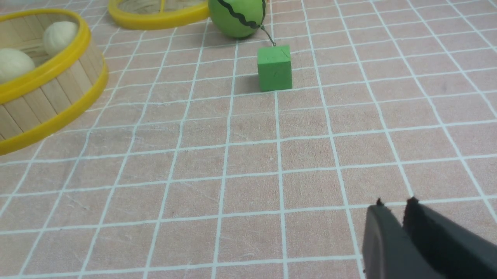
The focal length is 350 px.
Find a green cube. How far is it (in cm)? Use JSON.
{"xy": [274, 67], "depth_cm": 37.9}
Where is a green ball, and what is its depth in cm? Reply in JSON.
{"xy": [237, 17], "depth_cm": 45.1}
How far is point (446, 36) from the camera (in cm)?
42.9
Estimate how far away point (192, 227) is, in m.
0.279
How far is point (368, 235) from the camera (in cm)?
9.8
